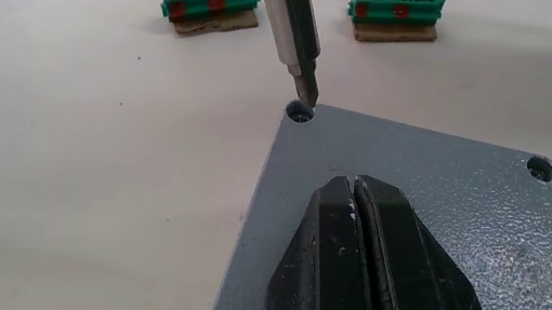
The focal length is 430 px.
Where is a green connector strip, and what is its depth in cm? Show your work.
Location: (369, 7)
Edges: (349, 9), (442, 8)
Size in the image = sqrt((442 - 349)^2 + (9 - 8)^2) = 93 px
Actual size ≈ 4.4 cm
Depth = focal length * actual size / size in the image = 430 * 4.4 / 93 = 20.3 cm
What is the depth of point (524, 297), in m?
0.093
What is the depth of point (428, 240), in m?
0.081
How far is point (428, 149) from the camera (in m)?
0.114
